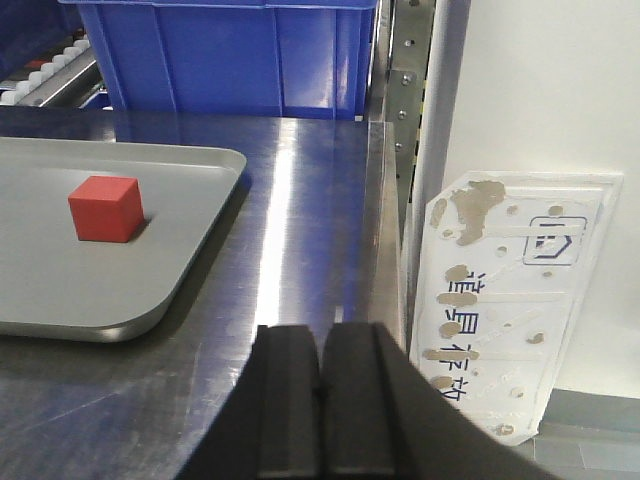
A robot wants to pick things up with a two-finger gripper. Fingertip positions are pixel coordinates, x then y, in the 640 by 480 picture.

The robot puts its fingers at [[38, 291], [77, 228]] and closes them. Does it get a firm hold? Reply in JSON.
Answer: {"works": false, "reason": "finger_hits_object"}

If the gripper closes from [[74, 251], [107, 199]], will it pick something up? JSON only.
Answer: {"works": true}

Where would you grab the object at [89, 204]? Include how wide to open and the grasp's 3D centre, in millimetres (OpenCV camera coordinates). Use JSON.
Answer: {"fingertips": [[63, 214], [172, 216]], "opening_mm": 82, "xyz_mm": [-152, -5, 375]}

